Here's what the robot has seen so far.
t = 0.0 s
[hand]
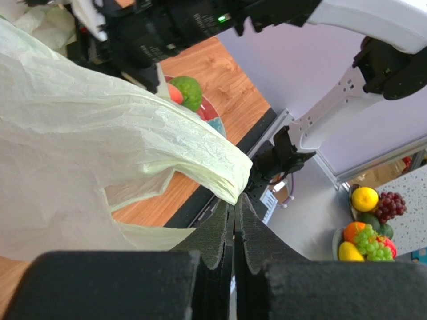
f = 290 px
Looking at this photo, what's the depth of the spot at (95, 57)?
~264 mm
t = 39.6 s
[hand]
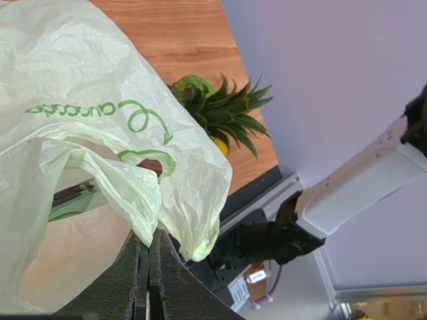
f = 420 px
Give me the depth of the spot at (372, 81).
~866 mm
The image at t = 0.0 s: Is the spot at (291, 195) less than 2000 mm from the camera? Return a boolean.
true
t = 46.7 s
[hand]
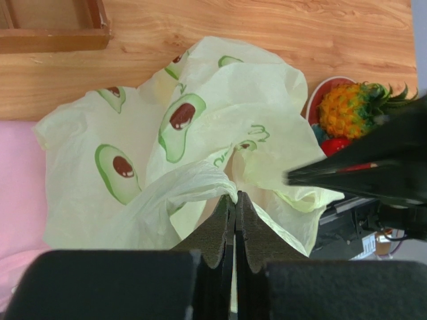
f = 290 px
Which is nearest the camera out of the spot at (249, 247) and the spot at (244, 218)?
the spot at (249, 247)
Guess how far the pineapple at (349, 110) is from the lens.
~453 mm
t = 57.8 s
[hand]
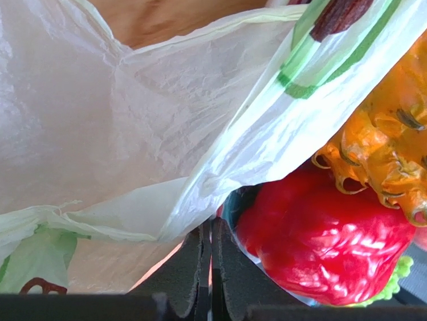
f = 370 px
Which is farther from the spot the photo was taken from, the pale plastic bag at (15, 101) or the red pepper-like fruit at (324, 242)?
the red pepper-like fruit
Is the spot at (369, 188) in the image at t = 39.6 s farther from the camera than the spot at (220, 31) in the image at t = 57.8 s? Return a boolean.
true
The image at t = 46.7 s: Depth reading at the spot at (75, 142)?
~321 mm
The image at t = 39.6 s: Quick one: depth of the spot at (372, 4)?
~839 mm
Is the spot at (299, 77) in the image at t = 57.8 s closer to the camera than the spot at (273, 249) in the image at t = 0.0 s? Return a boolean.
false
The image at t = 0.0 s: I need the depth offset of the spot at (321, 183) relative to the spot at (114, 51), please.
~596 mm
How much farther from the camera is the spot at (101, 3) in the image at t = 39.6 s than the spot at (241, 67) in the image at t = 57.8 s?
507 mm
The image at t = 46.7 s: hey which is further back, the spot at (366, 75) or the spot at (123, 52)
the spot at (366, 75)
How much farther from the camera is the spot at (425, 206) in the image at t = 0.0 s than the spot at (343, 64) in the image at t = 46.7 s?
1542 mm
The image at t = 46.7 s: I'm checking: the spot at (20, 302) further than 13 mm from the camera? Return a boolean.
true
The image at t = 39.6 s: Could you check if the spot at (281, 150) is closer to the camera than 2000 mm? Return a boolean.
true
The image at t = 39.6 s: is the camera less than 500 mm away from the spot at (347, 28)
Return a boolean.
false
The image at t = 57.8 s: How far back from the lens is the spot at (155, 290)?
~78 mm
